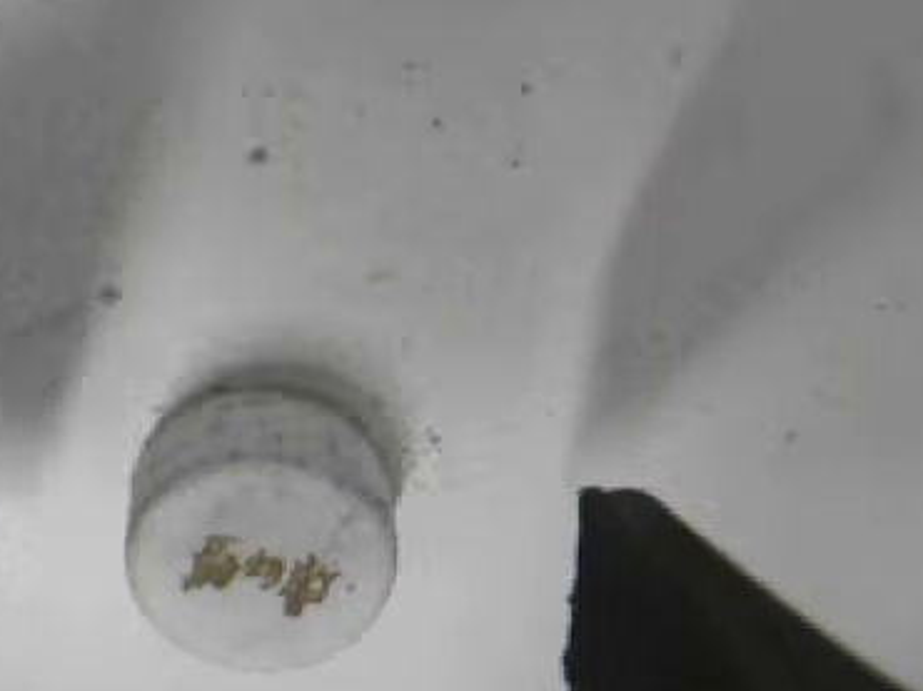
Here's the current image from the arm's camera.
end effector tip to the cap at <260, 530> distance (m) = 0.006
